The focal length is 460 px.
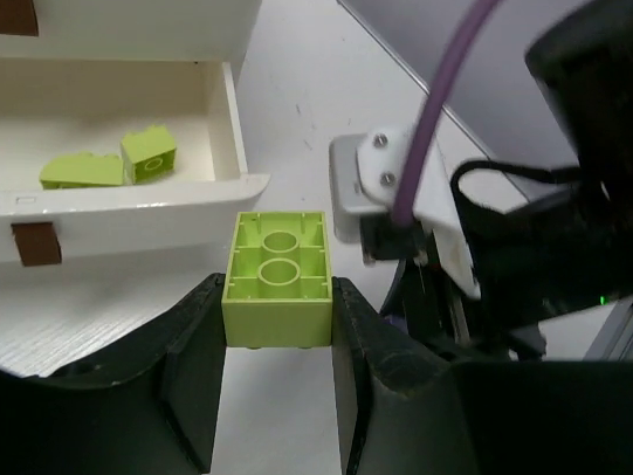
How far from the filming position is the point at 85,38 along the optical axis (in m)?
0.253

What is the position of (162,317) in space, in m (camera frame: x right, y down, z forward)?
(-0.036, 0.018, 0.104)

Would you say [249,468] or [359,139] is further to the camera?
[249,468]

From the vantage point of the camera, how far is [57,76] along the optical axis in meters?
0.317

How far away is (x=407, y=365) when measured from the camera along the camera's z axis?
7.7cm

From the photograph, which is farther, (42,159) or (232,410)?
(232,410)

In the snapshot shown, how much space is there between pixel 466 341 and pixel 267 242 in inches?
3.90

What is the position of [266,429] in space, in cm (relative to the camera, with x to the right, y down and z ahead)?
(-4.1, 15.6, 37.0)

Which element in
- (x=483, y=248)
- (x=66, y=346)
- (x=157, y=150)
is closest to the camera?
(x=483, y=248)

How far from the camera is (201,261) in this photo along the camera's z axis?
0.403 meters

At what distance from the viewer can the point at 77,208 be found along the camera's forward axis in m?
0.237

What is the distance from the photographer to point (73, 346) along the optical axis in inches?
13.53

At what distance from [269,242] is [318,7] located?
507 mm

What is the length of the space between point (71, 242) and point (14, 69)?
0.470 feet

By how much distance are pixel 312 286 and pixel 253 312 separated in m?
0.020

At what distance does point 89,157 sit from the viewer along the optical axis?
28.2 cm

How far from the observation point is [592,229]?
0.633 ft

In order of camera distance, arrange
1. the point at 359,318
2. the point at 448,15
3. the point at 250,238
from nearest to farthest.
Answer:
1. the point at 359,318
2. the point at 250,238
3. the point at 448,15

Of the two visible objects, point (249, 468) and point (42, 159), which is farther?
point (249, 468)

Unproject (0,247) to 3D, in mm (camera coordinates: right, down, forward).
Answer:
(-181, 6, 253)

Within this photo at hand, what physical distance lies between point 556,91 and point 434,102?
0.057 meters

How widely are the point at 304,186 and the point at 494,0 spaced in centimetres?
32.7

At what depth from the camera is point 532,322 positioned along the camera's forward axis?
8.35 inches
